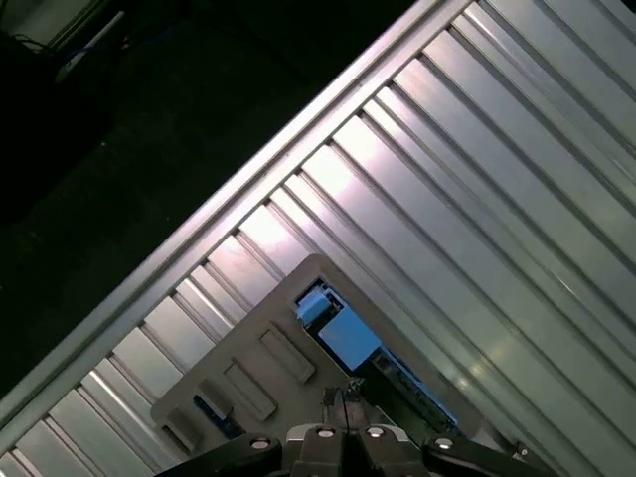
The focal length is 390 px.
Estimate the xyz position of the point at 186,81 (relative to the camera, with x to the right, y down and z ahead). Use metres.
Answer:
(-0.392, -0.479, 1.163)

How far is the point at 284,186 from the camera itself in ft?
1.186

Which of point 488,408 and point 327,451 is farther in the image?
point 488,408

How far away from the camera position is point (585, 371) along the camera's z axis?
13.93 inches

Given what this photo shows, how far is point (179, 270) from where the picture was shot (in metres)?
0.356

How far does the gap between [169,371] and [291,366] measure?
112 mm

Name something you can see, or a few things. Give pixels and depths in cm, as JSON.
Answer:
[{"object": "disk", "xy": [349, 339], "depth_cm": 19.9}]

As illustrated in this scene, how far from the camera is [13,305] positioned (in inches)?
44.65

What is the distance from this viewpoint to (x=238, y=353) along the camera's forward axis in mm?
344

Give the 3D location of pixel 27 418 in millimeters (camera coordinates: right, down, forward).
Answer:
(-261, 158, 348)

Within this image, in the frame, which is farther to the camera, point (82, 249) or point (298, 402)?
point (82, 249)

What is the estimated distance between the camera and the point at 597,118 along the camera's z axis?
36.3cm

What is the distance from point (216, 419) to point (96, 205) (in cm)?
102.9

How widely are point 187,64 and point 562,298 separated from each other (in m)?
1.173

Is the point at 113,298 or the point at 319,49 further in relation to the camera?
the point at 319,49

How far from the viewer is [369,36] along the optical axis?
1.179 m

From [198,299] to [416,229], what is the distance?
0.685ft

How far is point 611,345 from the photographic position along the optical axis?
35.5cm
